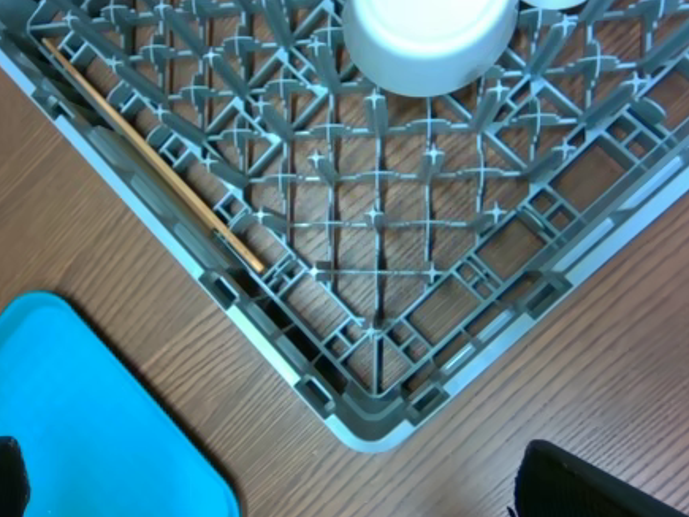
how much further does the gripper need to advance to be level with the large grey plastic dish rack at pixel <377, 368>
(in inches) approx. 10.4 in
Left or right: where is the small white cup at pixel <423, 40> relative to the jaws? right
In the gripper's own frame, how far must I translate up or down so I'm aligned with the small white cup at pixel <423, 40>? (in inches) up by 2.9 in
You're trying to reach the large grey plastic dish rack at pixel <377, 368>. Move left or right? right
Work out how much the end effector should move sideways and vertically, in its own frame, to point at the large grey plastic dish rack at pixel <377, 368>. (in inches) right by 3.2 in / down by 6.2 in
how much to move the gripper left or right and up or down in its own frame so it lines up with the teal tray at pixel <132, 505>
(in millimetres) left by 129 mm / down by 316 mm
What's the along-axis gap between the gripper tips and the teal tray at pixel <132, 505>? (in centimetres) approx. 27.1 cm
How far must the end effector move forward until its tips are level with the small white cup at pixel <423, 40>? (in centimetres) approx. 27.6 cm
